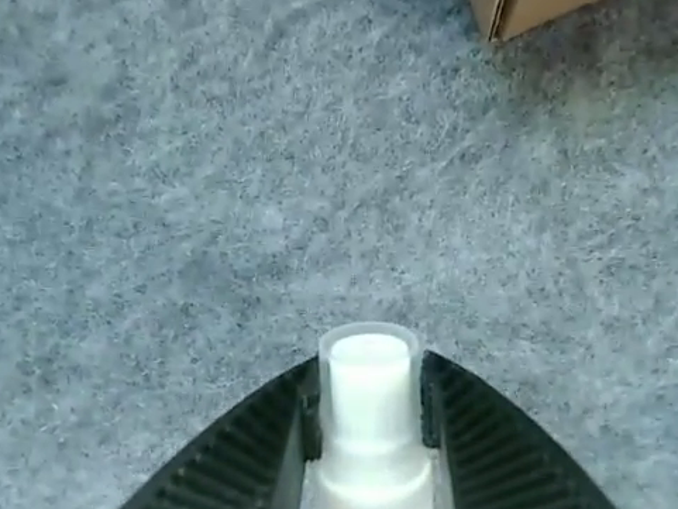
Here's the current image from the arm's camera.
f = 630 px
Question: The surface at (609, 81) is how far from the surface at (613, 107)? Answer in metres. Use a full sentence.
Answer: Measured point to point, the surface at (613, 107) and the surface at (609, 81) are 0.007 m apart.

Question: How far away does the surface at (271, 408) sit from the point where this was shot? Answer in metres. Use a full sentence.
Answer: The surface at (271, 408) lies at roughly 0.117 m from the camera.

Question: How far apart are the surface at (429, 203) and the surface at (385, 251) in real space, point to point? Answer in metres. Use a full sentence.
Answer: The vector from the surface at (429, 203) to the surface at (385, 251) has a length of 0.018 m.

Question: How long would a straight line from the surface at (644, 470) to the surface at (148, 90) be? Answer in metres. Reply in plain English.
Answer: Straight-line distance, the surface at (644, 470) to the surface at (148, 90): 0.170 m.

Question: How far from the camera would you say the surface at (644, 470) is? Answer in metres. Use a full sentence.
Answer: The surface at (644, 470) lies at roughly 0.167 m from the camera.

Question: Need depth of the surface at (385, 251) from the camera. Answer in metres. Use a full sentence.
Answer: In this image, the depth of the surface at (385, 251) is roughly 0.174 m.

